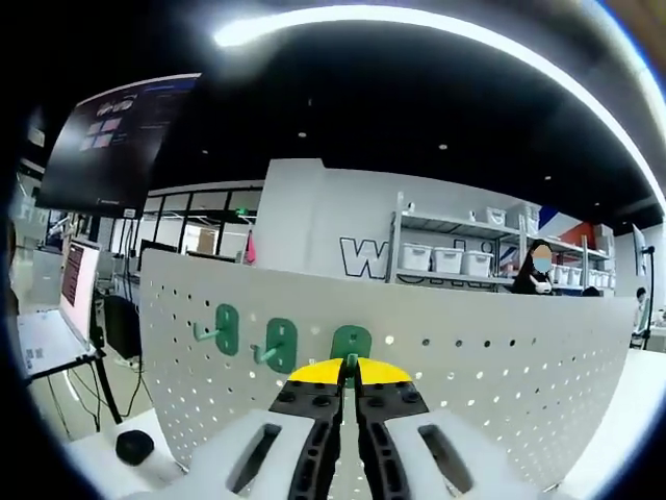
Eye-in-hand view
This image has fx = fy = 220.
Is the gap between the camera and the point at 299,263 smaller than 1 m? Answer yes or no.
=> no
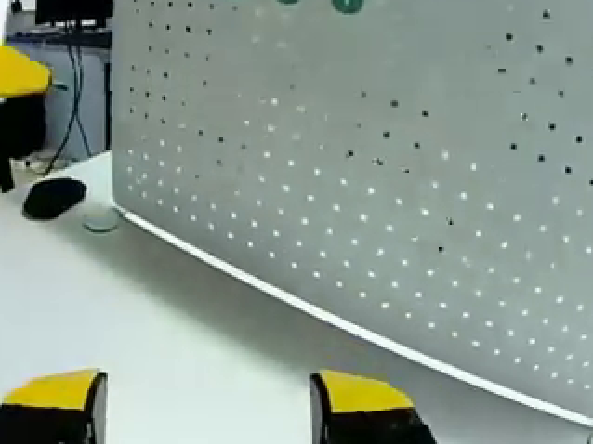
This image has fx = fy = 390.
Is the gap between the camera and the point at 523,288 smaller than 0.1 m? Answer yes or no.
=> no
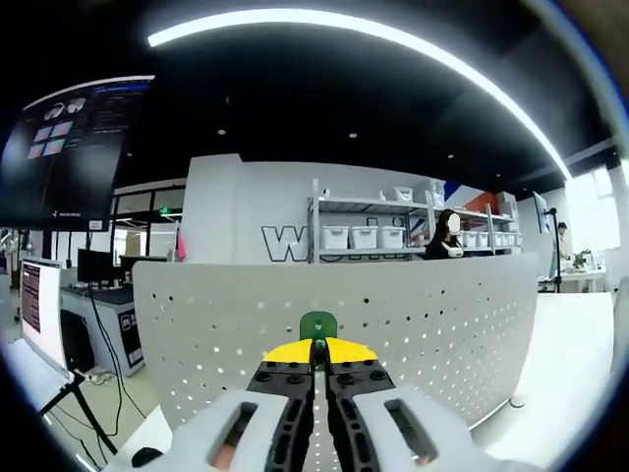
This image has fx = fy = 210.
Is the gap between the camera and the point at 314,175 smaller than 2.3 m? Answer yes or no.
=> no
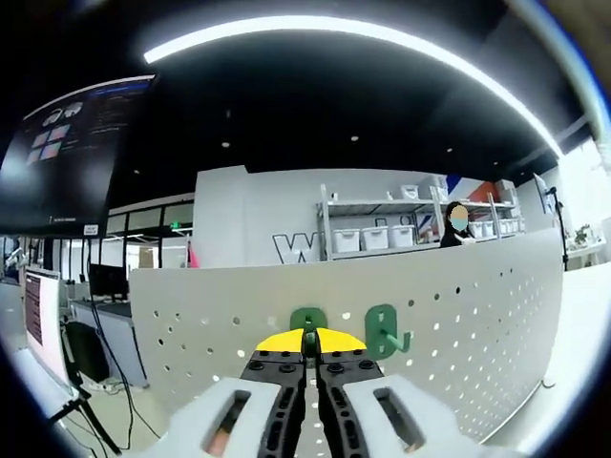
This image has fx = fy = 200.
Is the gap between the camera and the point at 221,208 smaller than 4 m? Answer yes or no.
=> yes
